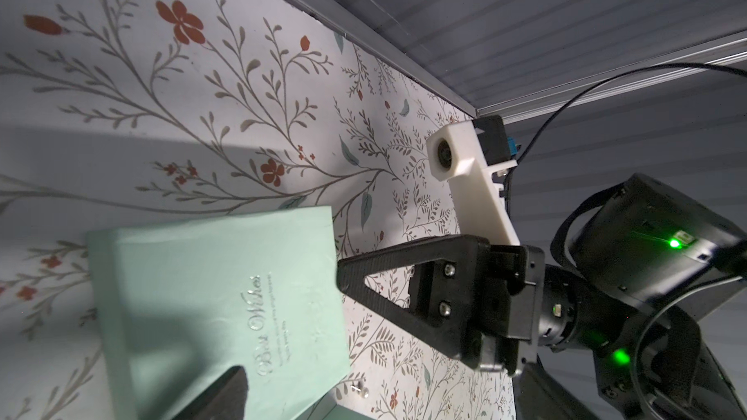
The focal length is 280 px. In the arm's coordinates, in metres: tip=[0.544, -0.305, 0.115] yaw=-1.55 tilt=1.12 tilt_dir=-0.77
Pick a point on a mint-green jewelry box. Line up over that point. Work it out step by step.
Mint-green jewelry box: at (216, 293)
Where the gripper would land: (287, 357)
Offset right in the image ≈ -0.033 m
Offset up in the image ≈ 0.028 m
Image right, in the arm's axes = (cos(yaw), sin(yaw)) = (cos(-1.55), sin(-1.55)) = (0.021, -1.000)
Image up, in the arm's axes = (-sin(yaw), cos(yaw)) = (1.000, 0.021)
Move = offset right × image right + offset up × image up = -0.033 × (0.021, -1.000) + 0.028 × (1.000, 0.021) = (0.027, 0.034) m
New position = tip + move = (0.544, -0.305) + (0.027, 0.034) = (0.571, -0.271) m
Distance to move = √(0.027² + 0.034²) = 0.043 m
Lined up before moving (within 0.02 m)? 0.043 ≥ 0.02, so no
